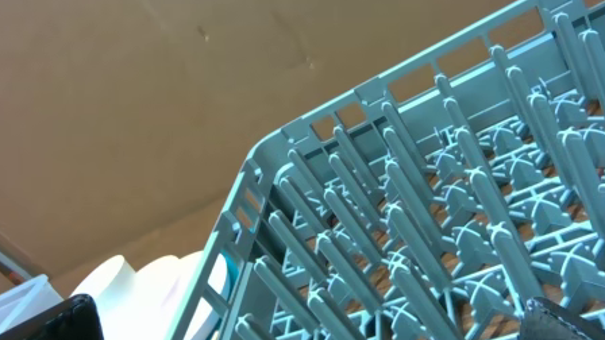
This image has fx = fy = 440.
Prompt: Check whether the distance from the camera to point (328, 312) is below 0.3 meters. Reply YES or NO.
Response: YES

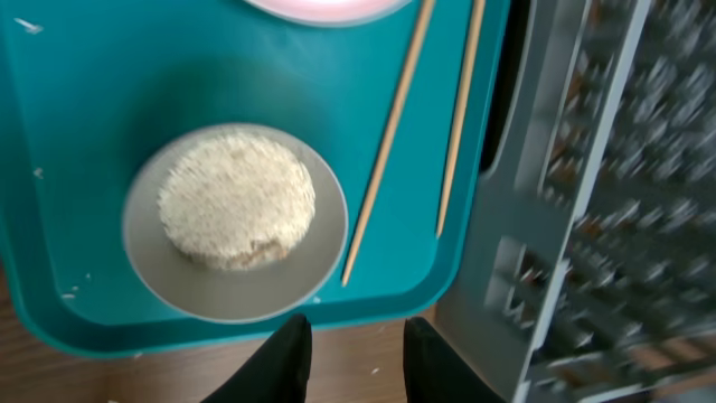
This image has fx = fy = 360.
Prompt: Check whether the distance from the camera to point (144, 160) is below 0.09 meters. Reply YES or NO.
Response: NO

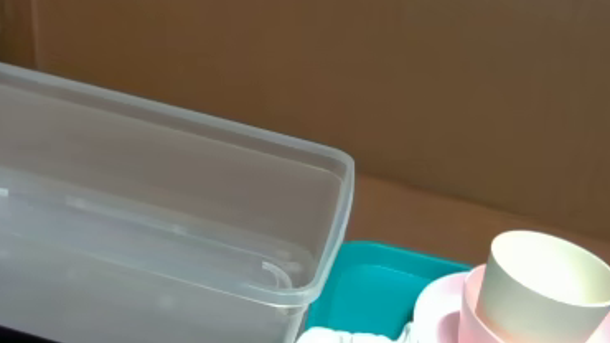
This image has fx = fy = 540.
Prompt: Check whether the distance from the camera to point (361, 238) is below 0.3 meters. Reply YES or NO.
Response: NO

